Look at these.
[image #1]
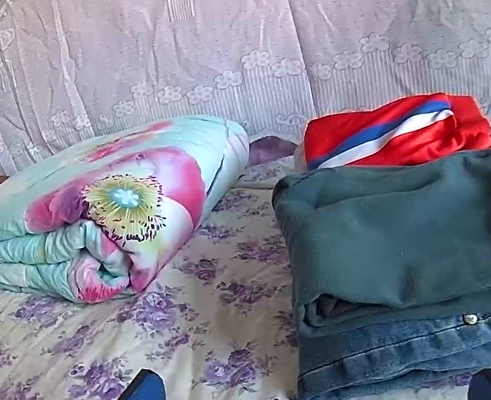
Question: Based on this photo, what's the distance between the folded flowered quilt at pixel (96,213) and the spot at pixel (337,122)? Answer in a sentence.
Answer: The estimated distance from the spot at pixel (337,122) to the folded flowered quilt at pixel (96,213) is 297 millimeters.

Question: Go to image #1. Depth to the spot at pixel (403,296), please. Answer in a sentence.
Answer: The spot at pixel (403,296) is at a depth of 208 millimeters.

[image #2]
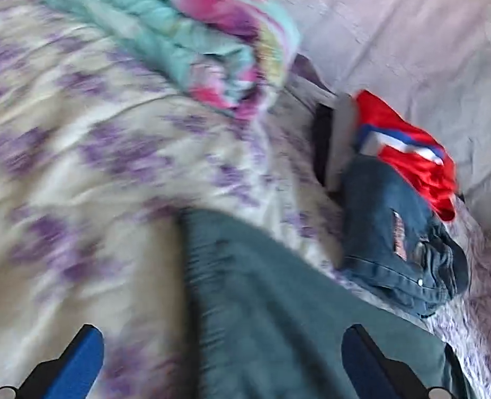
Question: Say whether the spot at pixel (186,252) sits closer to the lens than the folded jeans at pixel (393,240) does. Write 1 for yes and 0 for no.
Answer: 1

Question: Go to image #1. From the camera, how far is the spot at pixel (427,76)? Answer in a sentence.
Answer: The spot at pixel (427,76) appears at a camera distance of 567 millimeters.

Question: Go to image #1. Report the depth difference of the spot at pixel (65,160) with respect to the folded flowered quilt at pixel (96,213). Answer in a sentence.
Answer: The depth gap between the folded flowered quilt at pixel (96,213) and the farther spot at pixel (65,160) is 227 millimeters.

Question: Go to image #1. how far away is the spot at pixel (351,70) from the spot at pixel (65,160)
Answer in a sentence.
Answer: Measured point to point, the spot at pixel (65,160) and the spot at pixel (351,70) are 508 millimeters apart.

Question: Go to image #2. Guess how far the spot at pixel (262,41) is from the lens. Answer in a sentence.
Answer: The depth of the spot at pixel (262,41) is 323 millimeters.

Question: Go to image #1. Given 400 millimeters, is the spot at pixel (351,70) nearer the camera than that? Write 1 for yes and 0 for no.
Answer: 0

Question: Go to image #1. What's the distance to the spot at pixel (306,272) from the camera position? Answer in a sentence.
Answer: The camera sees the spot at pixel (306,272) at a depth of 220 millimeters.

